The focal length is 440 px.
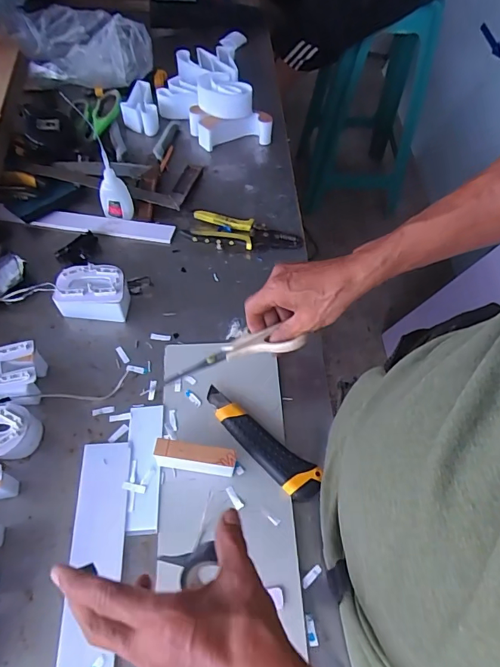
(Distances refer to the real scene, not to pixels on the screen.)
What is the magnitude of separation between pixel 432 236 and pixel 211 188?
0.398 metres

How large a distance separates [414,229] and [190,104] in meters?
0.545

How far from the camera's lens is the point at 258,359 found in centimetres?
52.6

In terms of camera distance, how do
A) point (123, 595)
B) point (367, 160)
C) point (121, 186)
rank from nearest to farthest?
point (123, 595)
point (121, 186)
point (367, 160)

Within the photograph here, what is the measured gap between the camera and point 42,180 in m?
0.669

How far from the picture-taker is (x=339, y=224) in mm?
1720

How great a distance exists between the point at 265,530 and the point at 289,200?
0.476 m

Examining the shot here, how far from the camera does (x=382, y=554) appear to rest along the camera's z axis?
0.919 ft

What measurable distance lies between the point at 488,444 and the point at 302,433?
0.371 meters

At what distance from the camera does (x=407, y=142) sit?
5.469 feet

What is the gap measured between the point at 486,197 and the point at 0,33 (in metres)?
0.876

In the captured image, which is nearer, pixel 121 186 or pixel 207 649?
pixel 207 649

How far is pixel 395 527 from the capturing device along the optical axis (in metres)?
0.272

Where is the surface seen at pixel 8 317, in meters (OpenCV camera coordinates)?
(-0.315, -0.021, 0.576)

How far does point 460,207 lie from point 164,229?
1.327 ft

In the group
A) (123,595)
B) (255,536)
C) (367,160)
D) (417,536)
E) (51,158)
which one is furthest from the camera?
(367,160)

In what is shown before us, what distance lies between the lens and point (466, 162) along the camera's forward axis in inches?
70.91

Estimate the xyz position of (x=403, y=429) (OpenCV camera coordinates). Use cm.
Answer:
(10.2, 6.4, 29.5)

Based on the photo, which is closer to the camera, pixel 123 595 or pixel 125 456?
pixel 123 595

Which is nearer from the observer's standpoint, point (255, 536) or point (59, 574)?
point (59, 574)

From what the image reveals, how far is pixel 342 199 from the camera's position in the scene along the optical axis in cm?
171.6

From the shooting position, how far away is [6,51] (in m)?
0.746

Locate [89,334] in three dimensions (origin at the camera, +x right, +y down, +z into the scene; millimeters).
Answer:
(-207, 2, 569)
